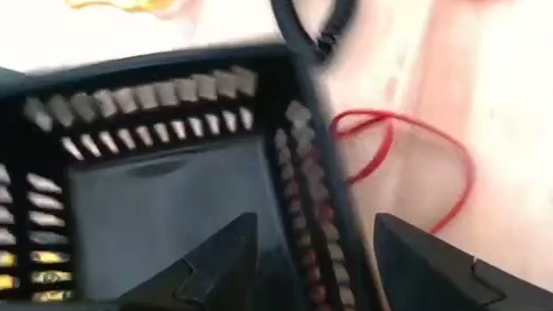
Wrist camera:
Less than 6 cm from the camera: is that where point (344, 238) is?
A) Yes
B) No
B)
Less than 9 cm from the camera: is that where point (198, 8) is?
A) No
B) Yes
A)
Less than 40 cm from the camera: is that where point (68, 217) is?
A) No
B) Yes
B)
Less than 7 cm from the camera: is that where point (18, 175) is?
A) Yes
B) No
B)
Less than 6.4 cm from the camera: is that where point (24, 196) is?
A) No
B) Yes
A)
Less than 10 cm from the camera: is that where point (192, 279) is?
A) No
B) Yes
B)
